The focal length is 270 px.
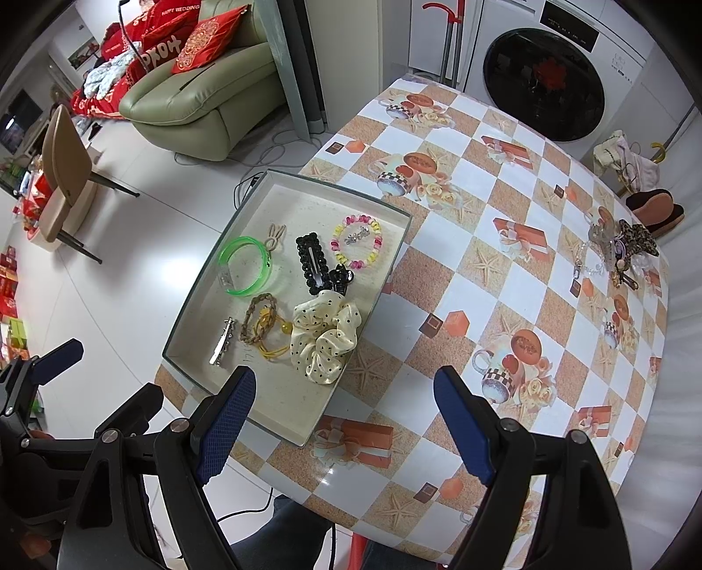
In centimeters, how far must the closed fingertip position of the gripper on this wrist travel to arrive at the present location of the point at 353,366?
17.4

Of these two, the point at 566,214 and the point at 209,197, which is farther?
the point at 209,197

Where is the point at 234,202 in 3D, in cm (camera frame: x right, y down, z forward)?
(-45.9, -40.7, 101.6)

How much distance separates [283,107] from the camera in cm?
117.8

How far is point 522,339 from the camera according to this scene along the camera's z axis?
0.285 m

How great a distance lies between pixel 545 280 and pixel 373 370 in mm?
270

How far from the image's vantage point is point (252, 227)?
349mm

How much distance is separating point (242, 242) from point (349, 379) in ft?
0.717

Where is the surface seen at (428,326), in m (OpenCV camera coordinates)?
(0.097, 0.032, 0.302)

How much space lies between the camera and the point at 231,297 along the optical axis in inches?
12.75

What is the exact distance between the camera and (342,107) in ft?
3.023

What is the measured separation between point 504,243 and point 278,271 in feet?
0.998

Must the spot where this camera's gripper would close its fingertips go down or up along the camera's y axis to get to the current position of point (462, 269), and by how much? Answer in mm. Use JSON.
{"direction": "up", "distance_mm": 74}

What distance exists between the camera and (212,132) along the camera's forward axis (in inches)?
30.25

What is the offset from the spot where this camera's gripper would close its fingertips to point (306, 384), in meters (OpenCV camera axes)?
(-0.043, 0.060, 0.163)

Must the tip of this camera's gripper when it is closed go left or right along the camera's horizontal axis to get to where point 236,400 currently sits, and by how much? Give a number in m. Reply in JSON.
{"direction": "left", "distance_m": 0.043}

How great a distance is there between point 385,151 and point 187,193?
45.04 inches

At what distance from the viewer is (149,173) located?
3.894 ft

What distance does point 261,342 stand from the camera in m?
0.303

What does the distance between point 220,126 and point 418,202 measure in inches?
33.43

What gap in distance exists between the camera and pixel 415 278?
0.317 meters

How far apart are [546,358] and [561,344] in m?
0.035

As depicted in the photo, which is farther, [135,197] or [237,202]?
[135,197]

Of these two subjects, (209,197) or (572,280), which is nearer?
(572,280)

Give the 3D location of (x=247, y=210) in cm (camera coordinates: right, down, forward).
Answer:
(-13.2, -12.1, 34.0)

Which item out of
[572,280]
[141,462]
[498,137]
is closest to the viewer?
[141,462]

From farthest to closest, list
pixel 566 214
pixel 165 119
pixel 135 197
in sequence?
pixel 135 197 > pixel 165 119 > pixel 566 214
